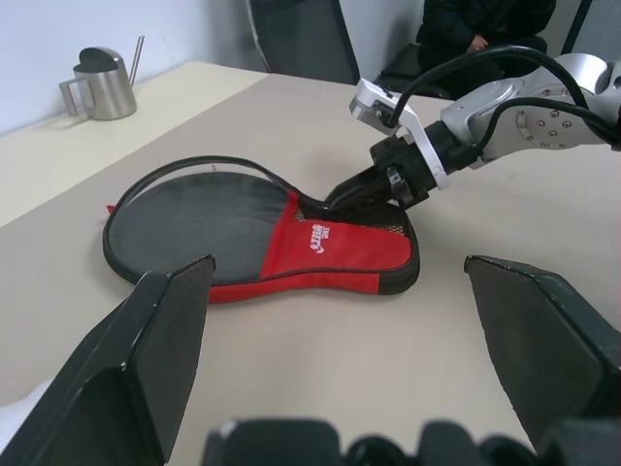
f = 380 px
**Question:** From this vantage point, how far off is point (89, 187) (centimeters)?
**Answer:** 45.6

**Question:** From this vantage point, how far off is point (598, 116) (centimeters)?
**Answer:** 26.0

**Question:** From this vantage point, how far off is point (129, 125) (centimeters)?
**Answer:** 61.3

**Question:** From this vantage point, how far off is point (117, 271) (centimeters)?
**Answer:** 32.0

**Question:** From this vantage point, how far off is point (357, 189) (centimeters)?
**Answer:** 35.9

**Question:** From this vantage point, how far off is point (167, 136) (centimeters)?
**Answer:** 57.4

